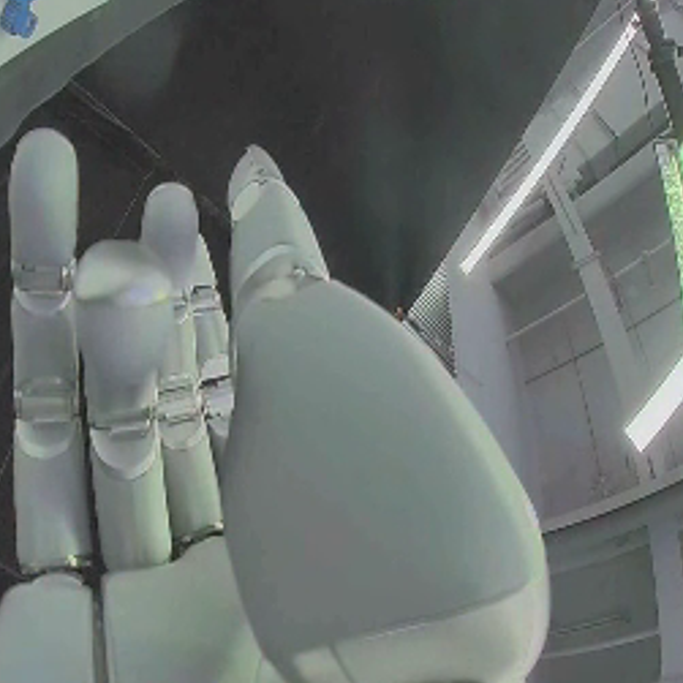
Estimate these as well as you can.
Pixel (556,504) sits 232.0cm from the camera.
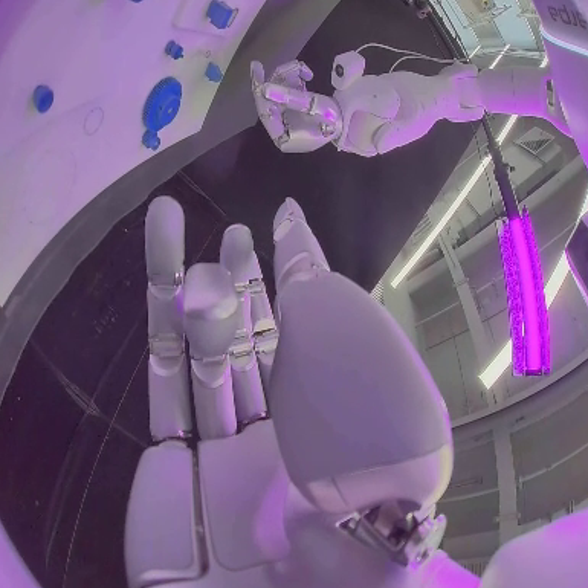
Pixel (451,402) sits 195.3cm from the camera.
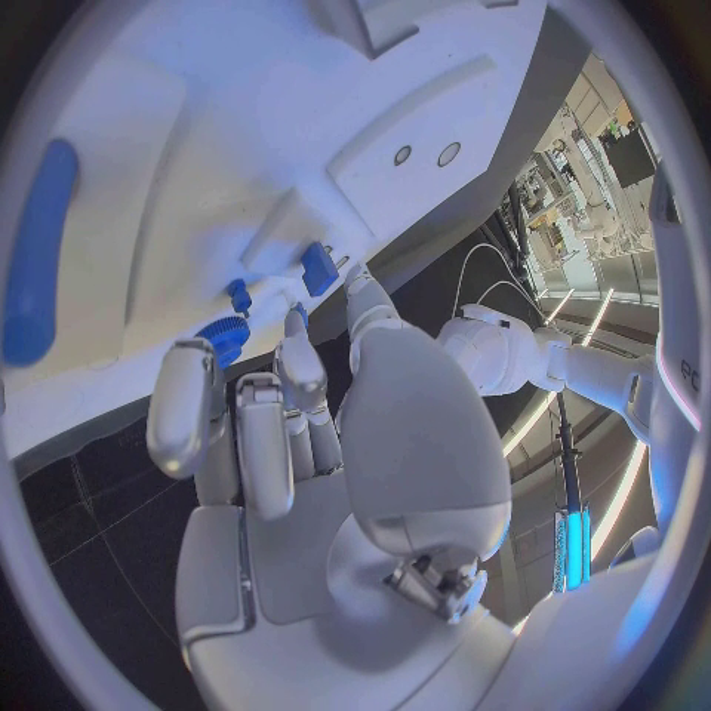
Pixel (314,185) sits 9.4cm from the camera.
